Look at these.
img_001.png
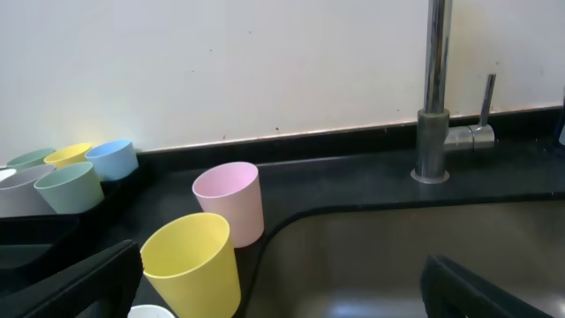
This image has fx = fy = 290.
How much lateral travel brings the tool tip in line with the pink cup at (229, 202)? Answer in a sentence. The off-center distance of the pink cup at (229, 202) from the gripper centerline is 2.3 in left.
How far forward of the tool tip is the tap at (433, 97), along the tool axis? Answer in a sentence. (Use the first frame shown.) The gripper's remaining advance to be level with the tap at (433, 97) is 11.0 in.
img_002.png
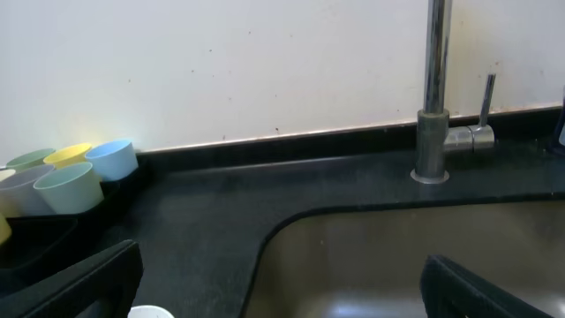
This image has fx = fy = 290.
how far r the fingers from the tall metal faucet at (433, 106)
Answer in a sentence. Measured at the fingertips, my distance to the tall metal faucet at (433, 106) is 13.2 in.
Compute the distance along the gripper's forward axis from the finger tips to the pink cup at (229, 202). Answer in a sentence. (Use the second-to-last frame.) Depth-wise, along the approach, the pink cup at (229, 202) lies in front of the fingers by 6.8 in.
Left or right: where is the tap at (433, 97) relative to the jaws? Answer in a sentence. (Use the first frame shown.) Relative to my fingers, the tap at (433, 97) is on my right.
